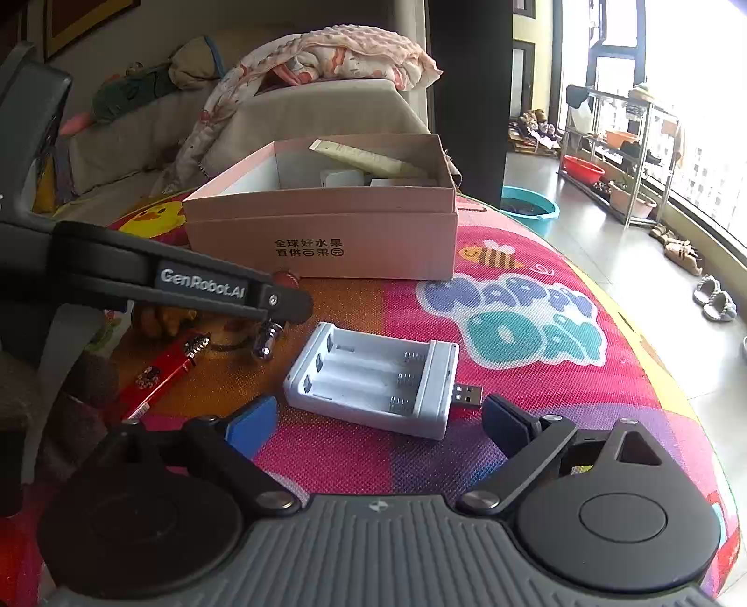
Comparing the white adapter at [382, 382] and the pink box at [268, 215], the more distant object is the pink box.
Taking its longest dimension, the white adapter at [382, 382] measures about 3.0 inches.
